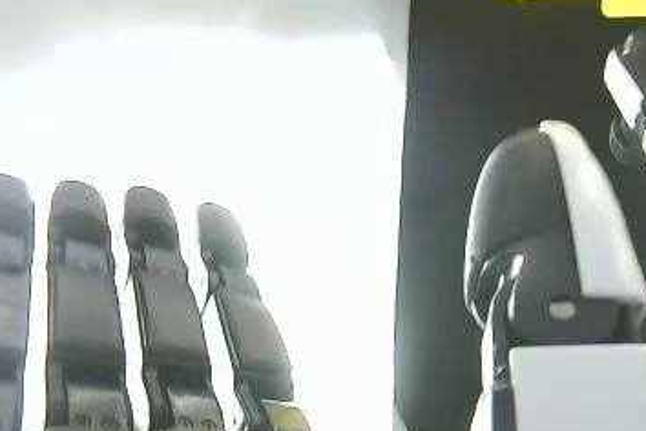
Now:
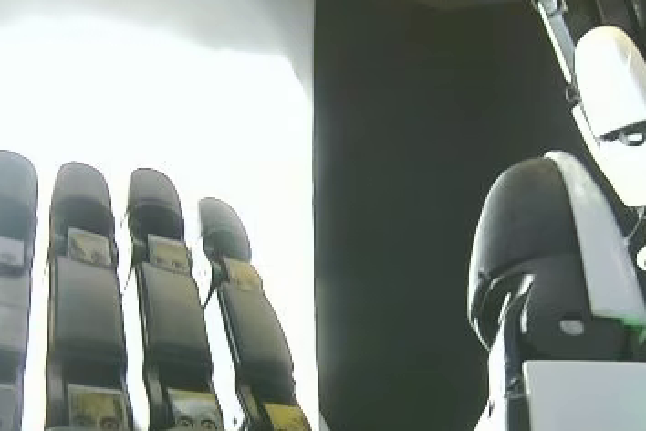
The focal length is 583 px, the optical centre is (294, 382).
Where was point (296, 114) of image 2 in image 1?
[376, 101]
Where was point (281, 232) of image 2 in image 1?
[357, 247]
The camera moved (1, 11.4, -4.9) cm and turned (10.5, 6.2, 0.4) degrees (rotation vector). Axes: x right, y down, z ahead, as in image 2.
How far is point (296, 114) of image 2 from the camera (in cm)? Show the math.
In image 1: (376, 101)
Lens distortion: small
Corrected for the turn = (376, 101) rotated by (-10.5, -6.2, -0.4) degrees = (307, 225)
Disparity in y = 225 - 114 = 111 px
Pixels from centre = 225 - 382 = -157 px
Depth = (focal length × move down - pixels from centre × move ahead) / disparity = (583 × 11.4 - (-157) × (-4.9)) / 111 = (6646.2 - 769.3) / 111 = 5876.9 / 111 = 52.9 cm
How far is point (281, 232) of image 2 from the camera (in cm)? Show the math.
In image 1: (357, 247)
Lens distortion: small
Corrected for the turn = (357, 247) rotated by (-10.5, -6.2, -0.4) degrees = (292, 356)
Disparity in y = 356 - 232 = 124 px
Pixels from centre = 356 - 382 = -26 px
Depth = (focal length × move down - pixels from centre × move ahead) / disparity = (583 × 11.4 - (-26) × (-4.9)) / 124 = (6646.2 - 127.4) / 124 = 6518.8 / 124 = 52.6 cm
